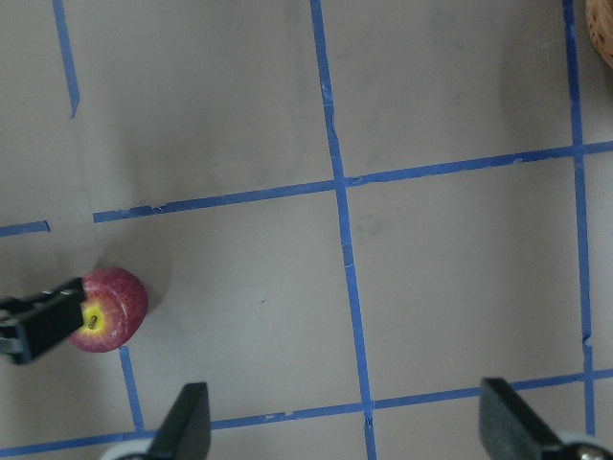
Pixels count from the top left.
The fingertips would draw level with the apple after a forward move of 23.2 cm.
Compared with the fingertips, the apple sits off to the side by 18.3 cm to the left.
